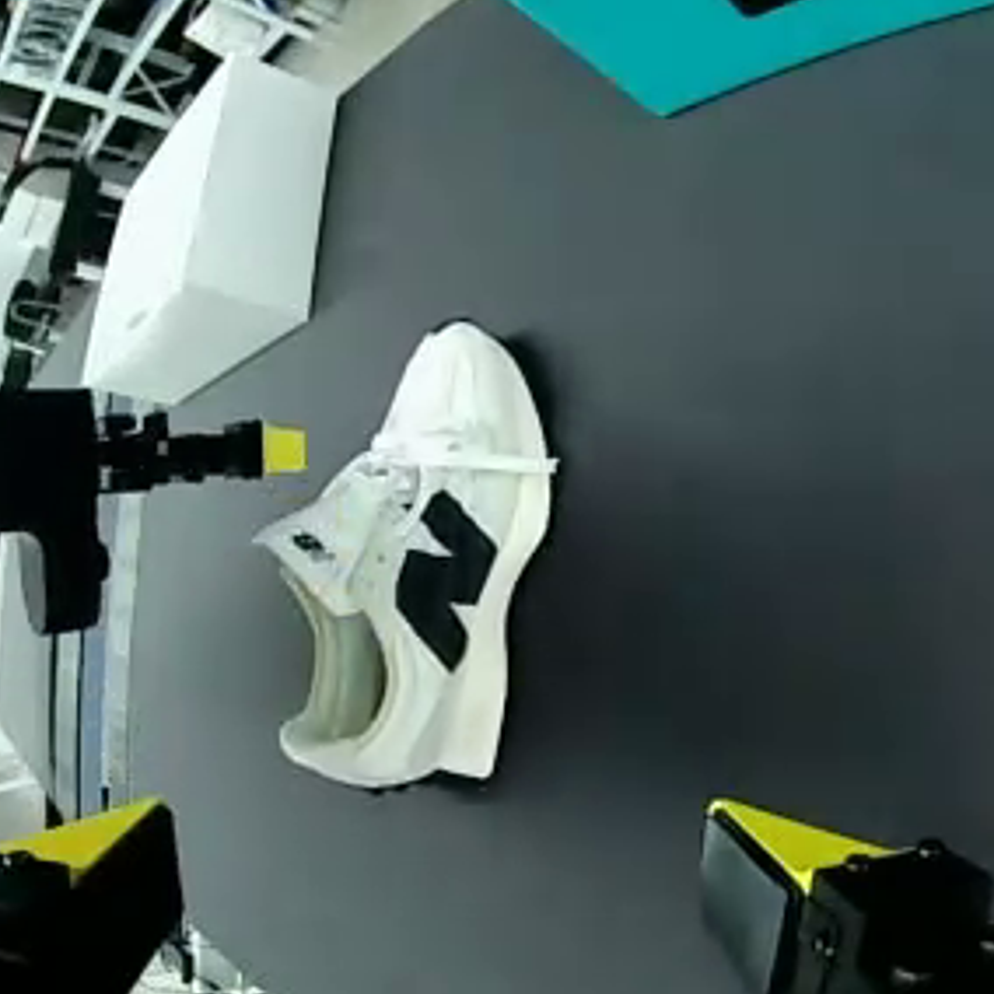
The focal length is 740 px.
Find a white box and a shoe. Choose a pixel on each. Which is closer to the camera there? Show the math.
White box: at (208, 278), depth ≈ 62.1 cm
Shoe: at (404, 561), depth ≈ 40.3 cm
Depths: 40.3 < 62.1
Closer to the camera: shoe
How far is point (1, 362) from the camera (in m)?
3.937
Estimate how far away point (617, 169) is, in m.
0.418
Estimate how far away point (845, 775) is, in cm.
28.0
